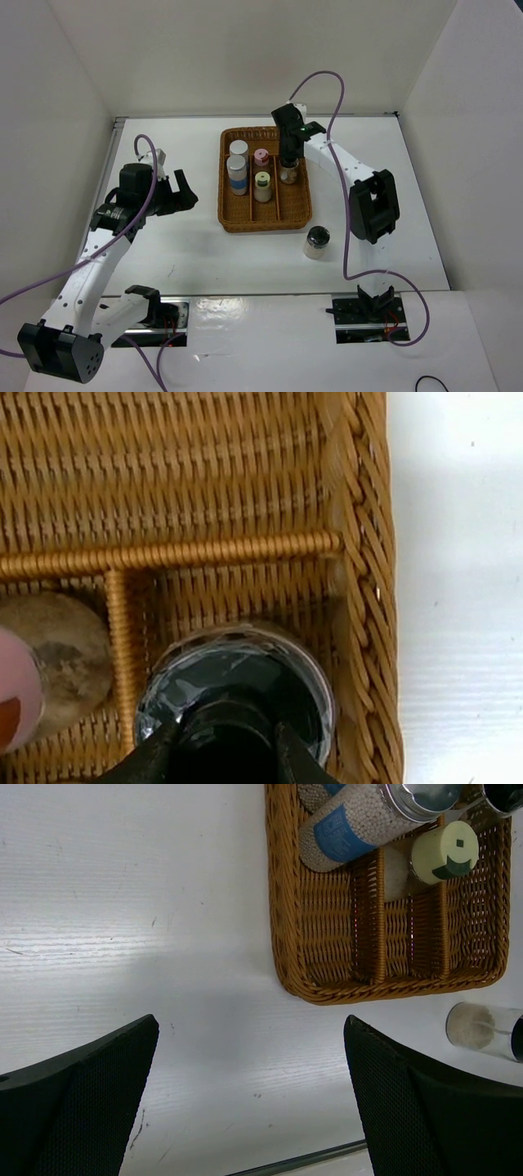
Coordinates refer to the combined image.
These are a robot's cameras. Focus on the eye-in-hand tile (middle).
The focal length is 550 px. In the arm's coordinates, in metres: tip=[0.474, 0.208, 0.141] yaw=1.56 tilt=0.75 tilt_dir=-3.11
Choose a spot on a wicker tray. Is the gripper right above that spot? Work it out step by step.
Wicker tray: pixel (361, 611)
Going straight down, the gripper lands at: (226, 733)
Gap right in the picture ≈ 0.046 m
Gap up in the picture ≈ 0.031 m
Picture right, in the arm's axes = (cos(yaw), sin(yaw)) = (cos(1.56), sin(1.56)) = (0.011, 1.000)
Picture up, in the arm's axes = (-sin(yaw), cos(yaw)) = (-1.000, 0.011)
Move = gap right × picture right + gap up × picture up = 0.046 × (0.011, 1.000) + 0.031 × (-1.000, 0.011) = (-0.030, 0.046) m
Goal = tip + move = (0.474, 0.208) + (-0.030, 0.046) = (0.444, 0.254) m
Distance to move = √((-0.030)² + 0.046²) = 0.055 m
Lined up (within 0.02 m)? 0.055 ≥ 0.02, so no
